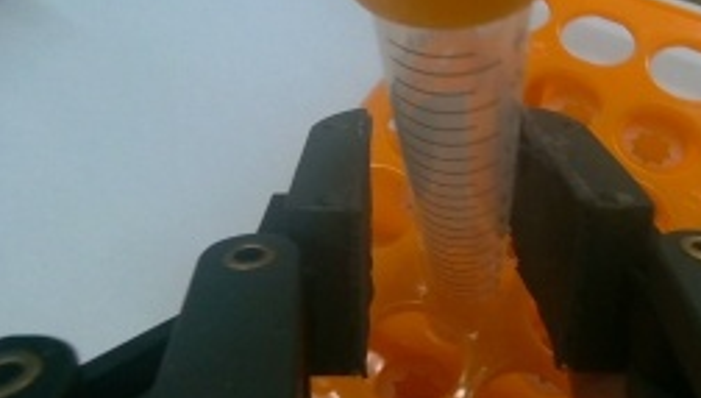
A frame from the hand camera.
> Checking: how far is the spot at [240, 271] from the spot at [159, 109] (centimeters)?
15.6 centimeters
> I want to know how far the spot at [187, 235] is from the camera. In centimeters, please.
18.5 centimeters
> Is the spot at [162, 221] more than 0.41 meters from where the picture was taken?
no
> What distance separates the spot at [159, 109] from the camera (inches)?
8.3 inches
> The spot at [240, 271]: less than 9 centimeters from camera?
yes
